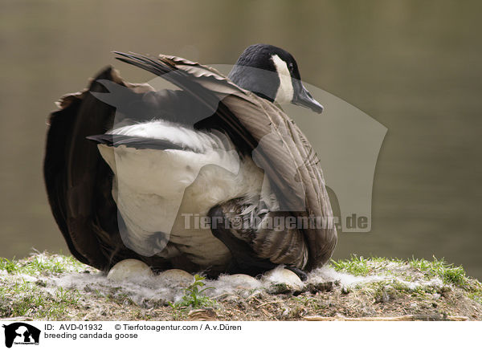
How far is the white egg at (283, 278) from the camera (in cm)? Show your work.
Edges: (263, 279), (304, 282)
Real size ≈ 6.3 cm
Size in pixels = √((304 − 263)² + (282 − 279)²) = 41 px
Focal length ≈ 8890 px
Distance from the camera = focal length × real size ÷ size in pixels = 8890 × 6.3 ÷ 41 = 1366.0 cm
